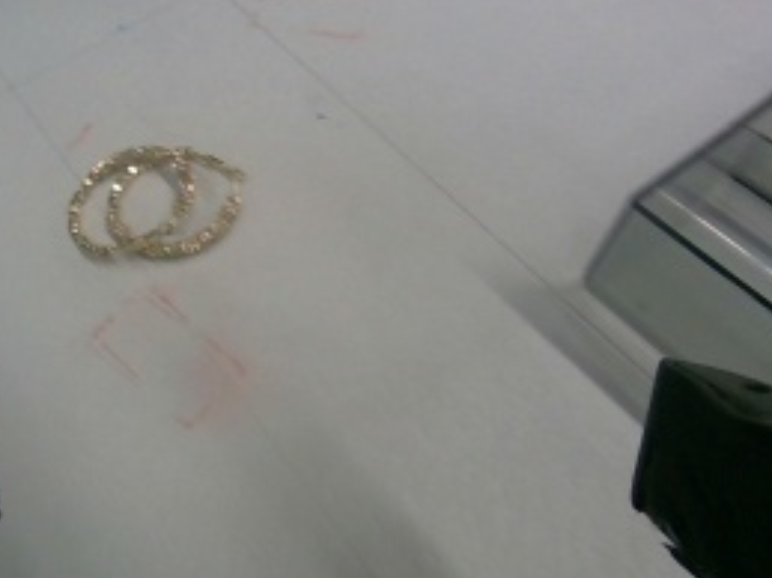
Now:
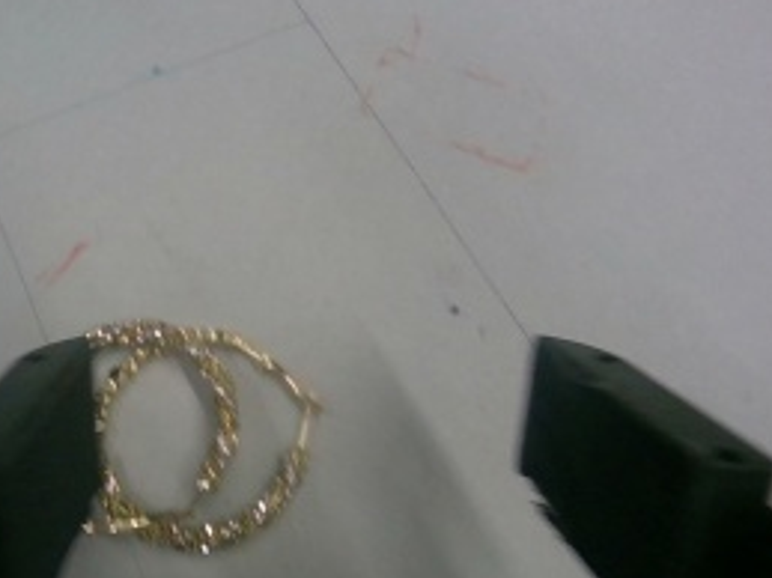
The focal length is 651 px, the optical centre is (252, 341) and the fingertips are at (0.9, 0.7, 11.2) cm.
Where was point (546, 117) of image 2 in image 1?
[369, 7]
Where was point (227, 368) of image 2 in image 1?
[185, 168]
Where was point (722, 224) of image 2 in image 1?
[485, 43]
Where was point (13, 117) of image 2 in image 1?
[36, 69]
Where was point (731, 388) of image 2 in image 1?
[495, 125]
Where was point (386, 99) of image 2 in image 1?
[266, 16]
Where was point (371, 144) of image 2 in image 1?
[259, 42]
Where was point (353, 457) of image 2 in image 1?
[267, 197]
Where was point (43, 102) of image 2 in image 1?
[53, 57]
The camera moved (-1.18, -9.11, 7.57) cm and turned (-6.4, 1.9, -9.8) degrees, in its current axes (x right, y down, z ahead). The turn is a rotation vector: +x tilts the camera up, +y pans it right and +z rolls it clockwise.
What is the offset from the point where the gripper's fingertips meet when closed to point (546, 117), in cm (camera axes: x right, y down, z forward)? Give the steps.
Match in image 1: (369, 7)
Lens distortion: small
Corrected for the turn = (369, 7) rotated by (6.4, -1.9, 9.8) degrees = (418, -62)
Shift in y = -62 − 117 = -179 px
Pixels from centre = -62 − 341 = -403 px
Depth = (focal length × move down − pixels from centre × move ahead) / shift = (651 × (-9.11) − (-403) × 7.57) / (-179) = (-5930.61 − (-3050.71)) / (-179) = -2879.9 / (-179) = 16.1 cm
Right of the camera = (x − centre x) × depth / focal length = (546 − 252) × 16.1 / 651 = 7.3 cm
Down from the camera = (y − centre y) × depth / focal length = (117 − 341) × 16.1 / 651 = -5.5 cm
From the fingertips = (right, down, depth) − fingertips = (7.3, -5.5, 16.1) − (0.9, 0.7, 11.2) = (6.4, -6.2, 4.9) cm
Between the fingers? no
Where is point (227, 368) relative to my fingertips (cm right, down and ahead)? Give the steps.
Match in image 1: (185, 168)
Lens distortion: small
Corrected for the turn = (185, 168) rotated by (6.4, -1.9, 9.8) degrees = (198, 76)
Shift in y = 76 − 368 = -292 px
Pixels from centre = 76 − 341 = -265 px
Depth = (focal length × move down − pixels from centre × move ahead) / shift = (651 × (-9.11) − (-265) × 7.57) / (-292) = (-5930.61 − (-2006.05)) / (-292) = -3924.56 / (-292) = 13.4 cm
Right of the camera = (x − centre x) × depth / focal length = (227 − 252) × 13.4 / 651 = -0.5 cm
Down from the camera = (y − centre y) × depth / focal length = (368 − 341) × 13.4 / 651 = 0.6 cm
From the fingertips = (right, down, depth) − fingertips = (-0.5, 0.6, 13.4) − (0.9, 0.7, 11.2) = (-1.4, -0.1, 2.2) cm
Between the fingers? no
